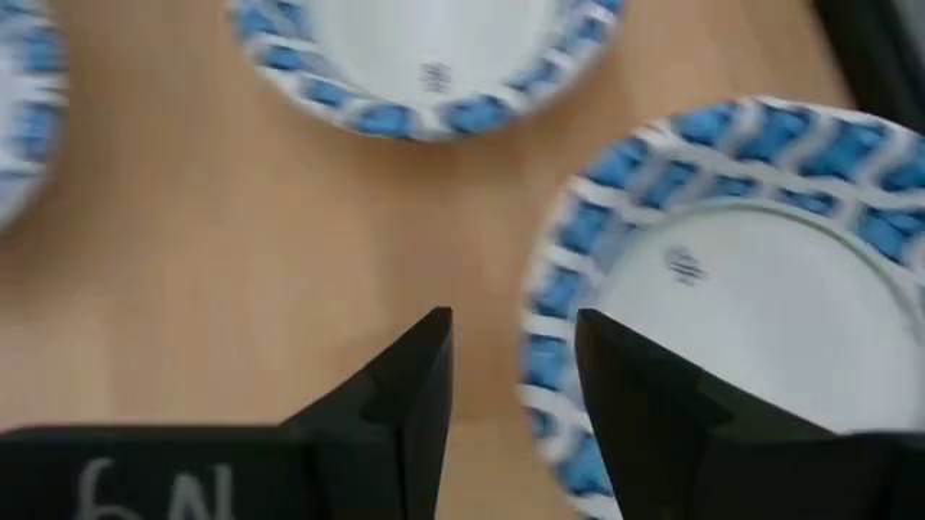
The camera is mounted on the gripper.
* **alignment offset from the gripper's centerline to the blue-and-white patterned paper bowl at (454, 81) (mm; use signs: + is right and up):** -14, 56
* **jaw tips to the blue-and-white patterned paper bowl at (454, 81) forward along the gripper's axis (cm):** 16.1
